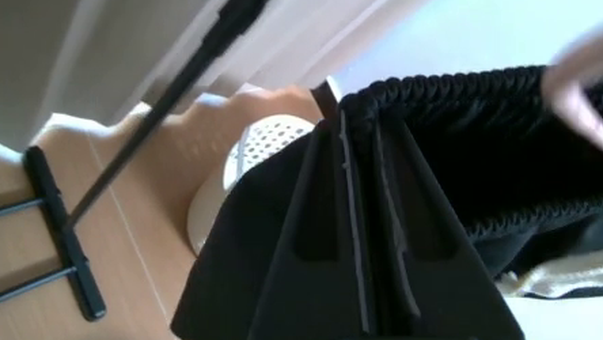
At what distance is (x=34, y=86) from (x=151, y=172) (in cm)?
42.6

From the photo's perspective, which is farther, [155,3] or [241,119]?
[241,119]

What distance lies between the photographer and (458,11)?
1254 millimetres

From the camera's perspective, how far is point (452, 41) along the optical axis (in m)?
1.286

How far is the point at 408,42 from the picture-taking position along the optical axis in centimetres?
138.4

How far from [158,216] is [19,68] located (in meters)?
0.496

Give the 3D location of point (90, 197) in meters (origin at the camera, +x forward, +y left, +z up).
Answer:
(0.812, 0.372, -0.048)

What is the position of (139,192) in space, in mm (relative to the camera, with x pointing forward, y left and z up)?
(1139, 401, -53)

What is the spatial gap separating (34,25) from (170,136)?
60.7 cm

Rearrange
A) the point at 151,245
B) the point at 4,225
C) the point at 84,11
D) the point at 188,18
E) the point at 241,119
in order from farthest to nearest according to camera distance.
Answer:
the point at 241,119, the point at 151,245, the point at 4,225, the point at 188,18, the point at 84,11

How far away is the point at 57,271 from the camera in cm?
95.2

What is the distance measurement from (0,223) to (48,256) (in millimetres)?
111

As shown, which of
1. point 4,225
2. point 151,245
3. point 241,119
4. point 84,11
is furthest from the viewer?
point 241,119

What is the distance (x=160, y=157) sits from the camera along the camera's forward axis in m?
1.210

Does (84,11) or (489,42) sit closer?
(84,11)

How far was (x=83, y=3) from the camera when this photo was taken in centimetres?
62.4

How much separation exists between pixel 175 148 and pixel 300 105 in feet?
1.770

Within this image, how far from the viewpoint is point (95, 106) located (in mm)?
1034

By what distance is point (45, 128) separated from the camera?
1.049 m

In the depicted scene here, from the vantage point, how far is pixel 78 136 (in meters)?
1.092

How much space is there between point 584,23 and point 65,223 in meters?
1.296

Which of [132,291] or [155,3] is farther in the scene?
[132,291]

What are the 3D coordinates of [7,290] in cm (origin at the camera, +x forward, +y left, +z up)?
(89.9, 56.5, -23.1)
